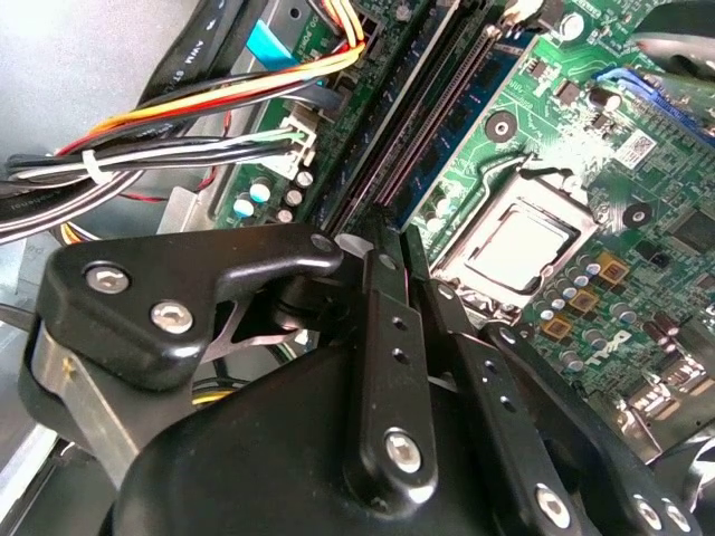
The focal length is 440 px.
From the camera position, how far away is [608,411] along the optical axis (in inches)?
9.69

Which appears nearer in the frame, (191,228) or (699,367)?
(191,228)

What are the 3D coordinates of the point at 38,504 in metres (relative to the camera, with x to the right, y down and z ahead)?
(-0.138, 0.104, 0.191)

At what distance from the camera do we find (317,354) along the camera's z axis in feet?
0.290

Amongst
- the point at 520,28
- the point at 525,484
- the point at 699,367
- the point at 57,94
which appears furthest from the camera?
the point at 699,367

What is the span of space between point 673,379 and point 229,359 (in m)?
0.236

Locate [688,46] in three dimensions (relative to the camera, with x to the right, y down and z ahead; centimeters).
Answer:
(8.3, -5.5, 11.0)

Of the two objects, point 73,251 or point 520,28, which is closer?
point 73,251

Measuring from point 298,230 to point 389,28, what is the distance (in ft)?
0.257

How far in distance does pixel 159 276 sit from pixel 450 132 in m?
0.115

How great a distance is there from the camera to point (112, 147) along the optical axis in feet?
0.379

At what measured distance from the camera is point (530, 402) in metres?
0.105

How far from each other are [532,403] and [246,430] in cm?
7.0

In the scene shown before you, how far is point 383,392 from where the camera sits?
0.076 meters

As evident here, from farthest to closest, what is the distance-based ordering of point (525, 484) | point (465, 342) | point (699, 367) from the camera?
point (699, 367) → point (465, 342) → point (525, 484)

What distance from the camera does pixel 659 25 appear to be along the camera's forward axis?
4.66 inches

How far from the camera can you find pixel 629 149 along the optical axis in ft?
0.561

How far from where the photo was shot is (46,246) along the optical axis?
0.173 metres

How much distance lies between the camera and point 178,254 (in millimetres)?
87

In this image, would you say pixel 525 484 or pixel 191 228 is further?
pixel 191 228

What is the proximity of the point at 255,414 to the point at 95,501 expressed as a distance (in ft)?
0.623

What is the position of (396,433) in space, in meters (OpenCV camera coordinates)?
(0.006, 0.026, 0.069)

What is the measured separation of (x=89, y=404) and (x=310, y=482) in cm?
3.6
